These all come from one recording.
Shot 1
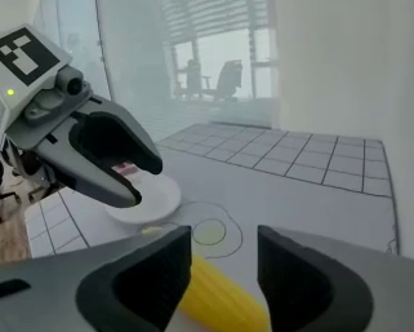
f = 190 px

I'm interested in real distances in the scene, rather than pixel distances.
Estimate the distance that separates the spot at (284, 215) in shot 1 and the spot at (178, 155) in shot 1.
31.4 centimeters

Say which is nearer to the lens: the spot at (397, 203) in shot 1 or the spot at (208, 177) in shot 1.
the spot at (397, 203) in shot 1

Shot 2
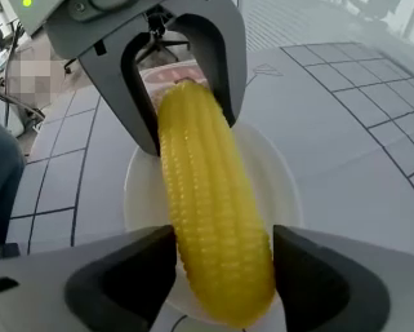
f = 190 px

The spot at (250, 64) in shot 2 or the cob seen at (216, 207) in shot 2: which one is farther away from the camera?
the spot at (250, 64) in shot 2

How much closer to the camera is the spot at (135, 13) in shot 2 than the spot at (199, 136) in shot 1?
51.4 centimeters

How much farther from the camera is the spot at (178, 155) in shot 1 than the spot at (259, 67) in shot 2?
24.9 centimeters

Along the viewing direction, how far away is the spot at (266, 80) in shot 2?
23.0 centimeters

